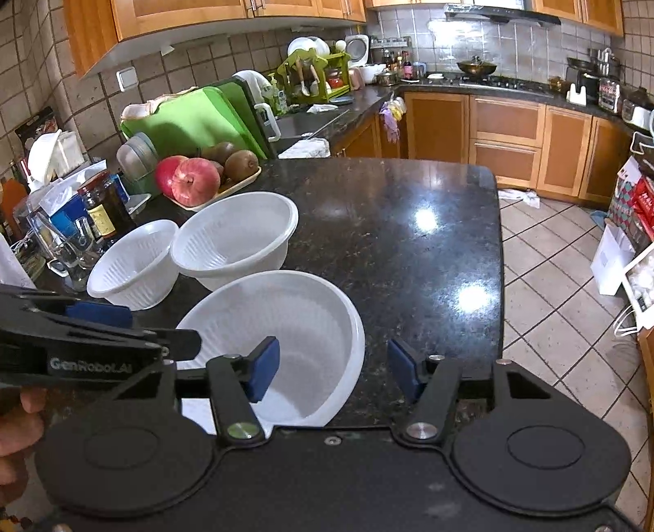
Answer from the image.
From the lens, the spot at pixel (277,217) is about 30.3 cm away.
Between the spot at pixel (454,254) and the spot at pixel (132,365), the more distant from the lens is the spot at pixel (454,254).
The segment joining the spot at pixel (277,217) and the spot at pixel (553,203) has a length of 258.8 cm.
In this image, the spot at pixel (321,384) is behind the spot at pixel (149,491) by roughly 17.3 cm.
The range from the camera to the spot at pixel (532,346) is 119.0 cm.
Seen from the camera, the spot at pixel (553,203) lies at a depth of 201.8 cm.
